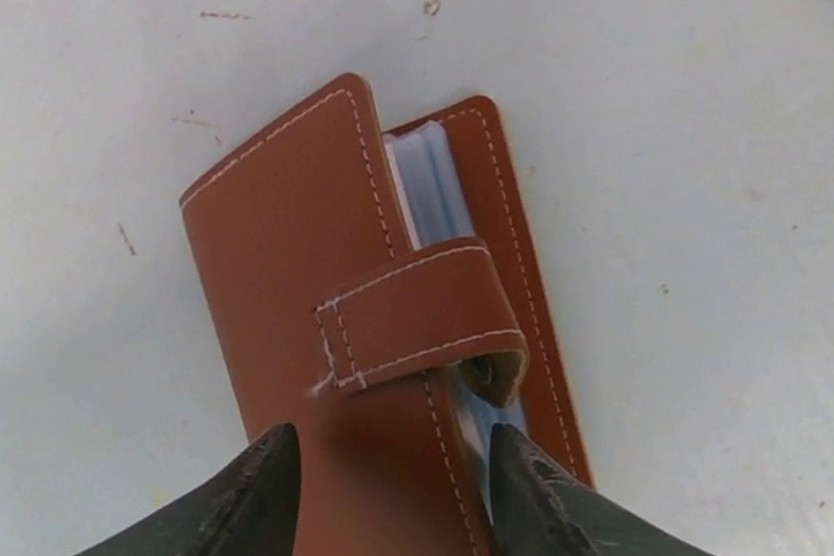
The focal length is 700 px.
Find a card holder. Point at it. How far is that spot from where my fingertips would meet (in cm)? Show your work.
Where the fingertips would meet: pixel (393, 442), depth: about 14.9 cm
Card holder: pixel (360, 320), depth: about 13.7 cm
Ahead = object depth - fingertip depth = 13.7 - 14.9 = -1.2 cm
Right of the fingertips: about -0.6 cm
Down from the fingertips: about -2.5 cm
Straight-line distance = sqrt(ahead^2 + right^2 + down^2) = sqrt((-1.2)^2 + (-0.6)^2 + (-2.5)^2) = 2.8 cm
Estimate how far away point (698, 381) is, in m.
0.154
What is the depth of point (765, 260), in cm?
14.8
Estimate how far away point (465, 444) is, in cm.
13.4
